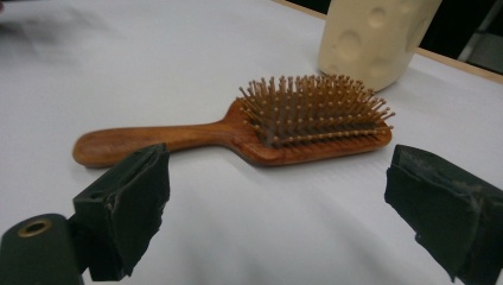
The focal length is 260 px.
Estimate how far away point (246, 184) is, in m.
0.18
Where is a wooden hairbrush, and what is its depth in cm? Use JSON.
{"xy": [310, 119], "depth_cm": 18.9}
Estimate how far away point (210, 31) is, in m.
0.39
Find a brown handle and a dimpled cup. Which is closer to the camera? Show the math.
Brown handle: pixel (103, 146), depth ≈ 17.5 cm
Dimpled cup: pixel (374, 32), depth ≈ 23.7 cm
Compare the depths: 17.5 < 23.7
Closer: brown handle
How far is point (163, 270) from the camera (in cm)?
13.4
